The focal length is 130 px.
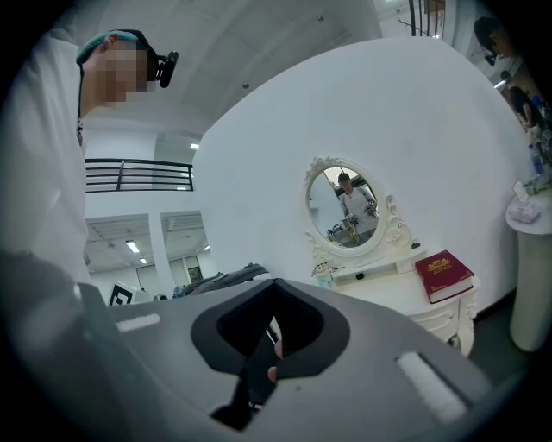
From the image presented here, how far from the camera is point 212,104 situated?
11.316ft

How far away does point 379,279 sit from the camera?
22.92 inches

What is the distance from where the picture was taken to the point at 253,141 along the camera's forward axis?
50.70 inches

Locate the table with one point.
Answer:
[404, 299]

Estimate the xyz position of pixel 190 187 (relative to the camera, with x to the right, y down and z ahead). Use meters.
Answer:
(-1.954, -0.651, 2.653)

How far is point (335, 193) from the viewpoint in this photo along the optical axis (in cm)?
86.3

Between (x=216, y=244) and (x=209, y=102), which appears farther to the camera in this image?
(x=209, y=102)

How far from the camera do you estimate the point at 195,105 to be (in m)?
3.183

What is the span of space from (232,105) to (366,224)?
17.874 ft

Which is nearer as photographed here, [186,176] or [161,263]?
[161,263]

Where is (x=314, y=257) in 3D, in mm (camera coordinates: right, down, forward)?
(298, 318, 954)

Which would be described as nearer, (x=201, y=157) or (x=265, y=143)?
(x=265, y=143)

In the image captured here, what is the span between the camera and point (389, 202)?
0.614 m

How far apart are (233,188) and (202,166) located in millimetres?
1334

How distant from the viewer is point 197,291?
0.773m

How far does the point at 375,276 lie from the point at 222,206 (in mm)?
1868

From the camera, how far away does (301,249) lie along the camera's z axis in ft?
3.363

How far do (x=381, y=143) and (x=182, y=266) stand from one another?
8242 mm
